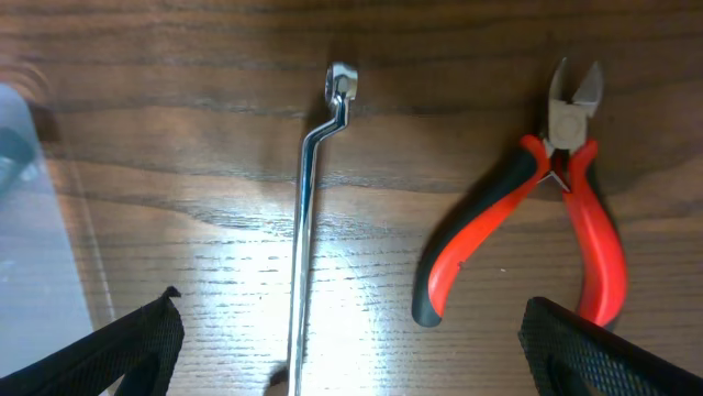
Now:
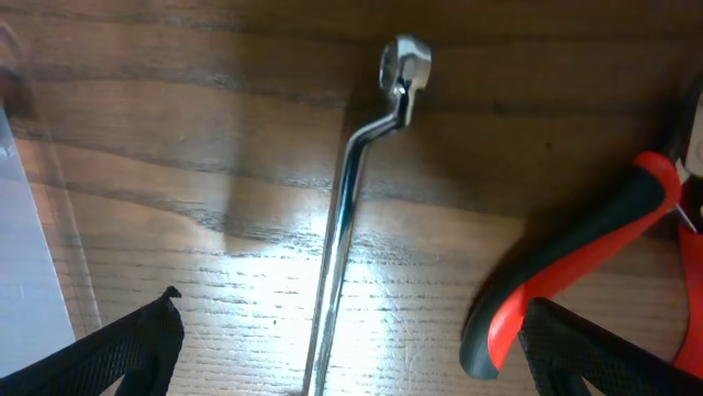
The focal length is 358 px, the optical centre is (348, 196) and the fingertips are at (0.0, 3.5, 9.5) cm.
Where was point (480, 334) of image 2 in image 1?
[422, 288]
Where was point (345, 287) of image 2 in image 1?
[315, 262]
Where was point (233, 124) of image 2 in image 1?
[218, 136]
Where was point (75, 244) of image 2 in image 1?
[91, 244]
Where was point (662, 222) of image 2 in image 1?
[551, 188]
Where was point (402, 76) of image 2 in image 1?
[338, 91]
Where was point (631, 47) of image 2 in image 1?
[502, 62]
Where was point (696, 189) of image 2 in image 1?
[565, 159]
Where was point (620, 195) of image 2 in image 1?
[510, 168]
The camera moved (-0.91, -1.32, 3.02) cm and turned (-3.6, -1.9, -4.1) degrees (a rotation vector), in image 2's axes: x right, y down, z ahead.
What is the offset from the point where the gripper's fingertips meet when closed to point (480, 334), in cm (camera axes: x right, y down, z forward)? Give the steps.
In image 1: (422, 288)
Lens distortion: small
Corrected for the turn = (422, 288) rotated by (3.6, 1.9, 4.1) degrees = (427, 270)
Shift in y = 270 - 334 = -64 px
Pixels from centre = 270 - 196 = 74 px
Depth = (focal length * move down - pixels from centre * move ahead) / shift = (358 * (-1.32) - 74 * 3.02) / (-64) = (-472.56 - 223.48) / (-64) = -696.04 / (-64) = 10.9 cm
Right of the camera = (x - centre x) * depth / focal length = (480 - 348) * 10.9 / 358 = 4.0 cm
Down from the camera = (y - centre y) * depth / focal length = (334 - 196) * 10.9 / 358 = 4.2 cm
Offset = (right, down, depth) - fingertips = (4.0, 4.2, 10.9) - (0.0, 3.5, 9.5) = (4.0, 0.7, 1.4) cm
If I closed now, would that point be between the fingertips? maybe
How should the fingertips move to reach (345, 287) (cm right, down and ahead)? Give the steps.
In image 1: (315, 262)
Lens distortion: small
Corrected for the turn = (315, 262) rotated by (3.6, 1.9, 4.1) degrees = (323, 237)
Shift in y = 237 - 287 = -50 px
Pixels from centre = 237 - 196 = 41 px
Depth = (focal length * move down - pixels from centre * move ahead) / shift = (358 * (-1.32) - 41 * 3.02) / (-50) = (-472.56 - 123.82) / (-50) = -596.38 / (-50) = 11.9 cm
Right of the camera = (x - centre x) * depth / focal length = (345 - 348) * 11.9 / 358 = -0.1 cm
Down from the camera = (y - centre y) * depth / focal length = (287 - 196) * 11.9 / 358 = 3.0 cm
Offset = (right, down, depth) - fingertips = (-0.1, 3.0, 11.9) - (0.0, 3.5, 9.5) = (-0.1, -0.5, 2.4) cm
If I closed now, would that point be between the fingertips? no
